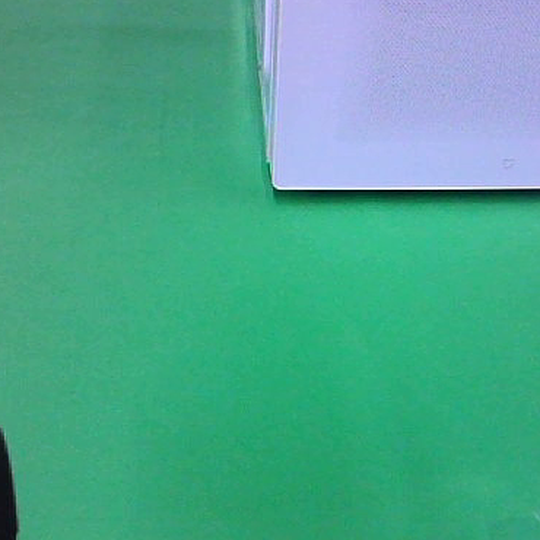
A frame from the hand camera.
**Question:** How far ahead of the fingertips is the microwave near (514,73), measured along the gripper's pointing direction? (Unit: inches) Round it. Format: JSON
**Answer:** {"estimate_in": 14}

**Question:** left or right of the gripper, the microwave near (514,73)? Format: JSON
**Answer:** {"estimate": "right"}

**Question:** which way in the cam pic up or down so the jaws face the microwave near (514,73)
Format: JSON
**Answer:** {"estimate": "up"}

